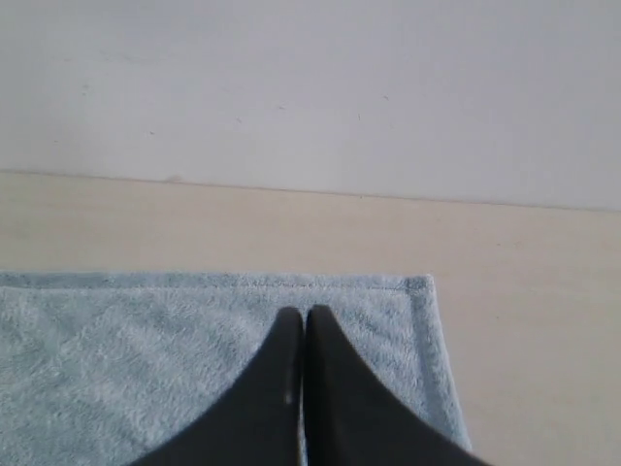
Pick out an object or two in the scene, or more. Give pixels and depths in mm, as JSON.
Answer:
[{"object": "towel", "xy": [146, 359], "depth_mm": 383}]

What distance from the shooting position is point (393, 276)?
451 mm

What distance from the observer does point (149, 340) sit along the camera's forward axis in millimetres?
397

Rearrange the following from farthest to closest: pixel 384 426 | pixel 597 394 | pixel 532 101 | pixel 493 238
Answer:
pixel 493 238
pixel 532 101
pixel 597 394
pixel 384 426

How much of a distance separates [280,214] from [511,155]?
0.248 metres

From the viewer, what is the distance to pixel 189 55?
45.7 centimetres

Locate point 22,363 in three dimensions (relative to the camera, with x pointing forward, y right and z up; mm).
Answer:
(381, -226, -119)

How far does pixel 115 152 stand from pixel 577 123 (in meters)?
0.485

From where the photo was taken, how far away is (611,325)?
0.414m

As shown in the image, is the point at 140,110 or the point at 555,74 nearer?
the point at 555,74

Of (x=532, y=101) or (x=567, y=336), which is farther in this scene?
(x=532, y=101)

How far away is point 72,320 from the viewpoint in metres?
0.412

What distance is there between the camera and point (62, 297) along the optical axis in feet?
1.416

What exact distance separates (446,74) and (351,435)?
1.389 ft

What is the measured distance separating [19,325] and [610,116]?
56.0 centimetres

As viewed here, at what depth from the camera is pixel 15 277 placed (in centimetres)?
44.8

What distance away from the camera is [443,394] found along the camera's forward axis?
362mm

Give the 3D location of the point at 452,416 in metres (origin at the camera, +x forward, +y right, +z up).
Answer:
(0.347, 0.103, -0.147)
